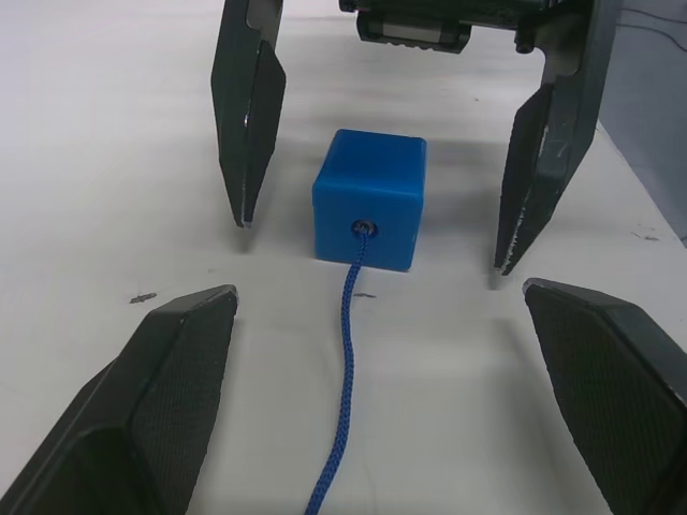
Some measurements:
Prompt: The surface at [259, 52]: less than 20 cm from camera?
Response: yep

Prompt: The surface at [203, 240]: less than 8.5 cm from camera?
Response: nope

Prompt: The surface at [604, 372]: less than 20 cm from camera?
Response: yep

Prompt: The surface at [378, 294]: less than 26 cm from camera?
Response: yep

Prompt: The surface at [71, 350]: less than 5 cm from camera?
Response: nope

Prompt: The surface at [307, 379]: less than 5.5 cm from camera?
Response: nope

